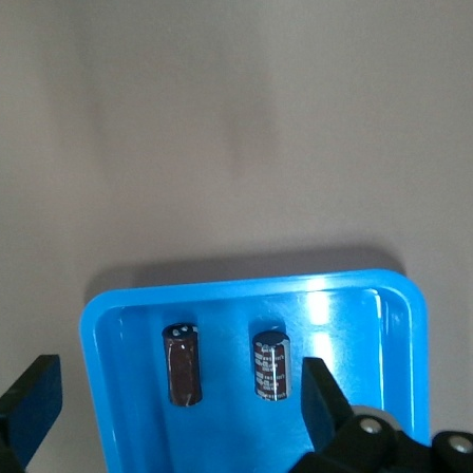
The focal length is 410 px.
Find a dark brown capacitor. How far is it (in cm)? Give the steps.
Location: (181, 338)
Opposite edges: (178, 323), (188, 405)
Apparent size = √((188 − 178)² + (405 − 323)²) = 83 px
Real size ≈ 6.7 cm
Distance = focal length × real size / apparent size = 410 × 6.7 / 83 = 33.1 cm
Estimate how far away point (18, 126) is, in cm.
32.6
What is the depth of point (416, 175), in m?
0.30
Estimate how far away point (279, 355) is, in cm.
31.3
